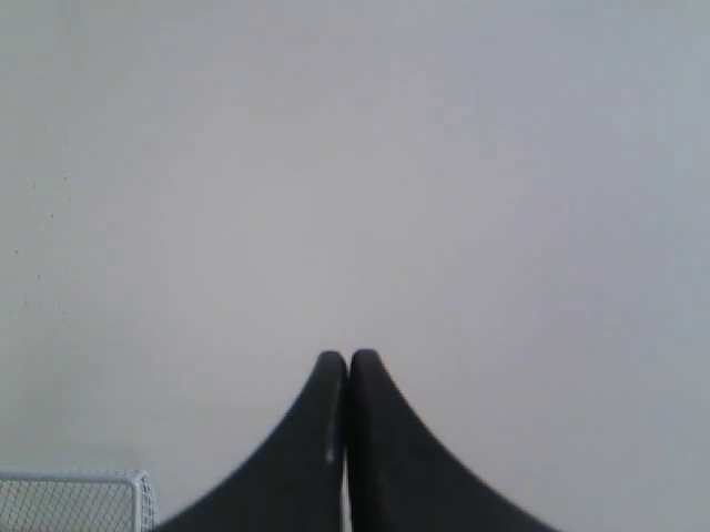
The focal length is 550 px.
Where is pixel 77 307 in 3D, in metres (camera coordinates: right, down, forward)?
(-0.346, 0.079, 0.690)

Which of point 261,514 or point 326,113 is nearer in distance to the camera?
point 261,514

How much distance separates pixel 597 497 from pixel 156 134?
0.700m

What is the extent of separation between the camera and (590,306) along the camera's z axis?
665 mm

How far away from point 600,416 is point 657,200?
0.269m

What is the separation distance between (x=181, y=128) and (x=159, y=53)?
0.093m

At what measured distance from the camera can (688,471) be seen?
0.669m

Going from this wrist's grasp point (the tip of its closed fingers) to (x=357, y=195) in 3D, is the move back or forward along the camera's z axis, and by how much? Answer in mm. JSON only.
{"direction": "forward", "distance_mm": 550}

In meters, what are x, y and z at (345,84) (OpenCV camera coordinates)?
(-0.010, -0.194, 0.666)

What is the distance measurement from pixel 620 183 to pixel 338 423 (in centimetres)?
66.3

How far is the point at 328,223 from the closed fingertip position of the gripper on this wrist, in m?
0.556

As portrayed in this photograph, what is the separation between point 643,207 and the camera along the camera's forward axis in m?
0.658

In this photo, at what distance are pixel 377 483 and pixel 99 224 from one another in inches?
27.40

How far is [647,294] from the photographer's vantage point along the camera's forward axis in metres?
0.661

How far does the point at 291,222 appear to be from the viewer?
2.213ft

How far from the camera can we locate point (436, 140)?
664mm

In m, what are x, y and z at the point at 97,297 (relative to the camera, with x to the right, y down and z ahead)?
(-0.320, 0.067, 0.689)

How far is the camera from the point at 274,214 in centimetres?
67.5

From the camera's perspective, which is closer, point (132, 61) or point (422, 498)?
point (422, 498)

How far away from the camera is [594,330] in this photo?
0.665 m

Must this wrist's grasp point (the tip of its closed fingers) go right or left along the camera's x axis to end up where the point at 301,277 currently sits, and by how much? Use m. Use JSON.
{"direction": "left", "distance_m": 0.064}

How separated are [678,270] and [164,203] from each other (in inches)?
24.72

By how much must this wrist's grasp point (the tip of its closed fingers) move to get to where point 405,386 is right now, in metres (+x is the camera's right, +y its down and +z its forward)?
(0.065, 0.144, 0.558)

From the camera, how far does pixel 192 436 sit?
691 millimetres
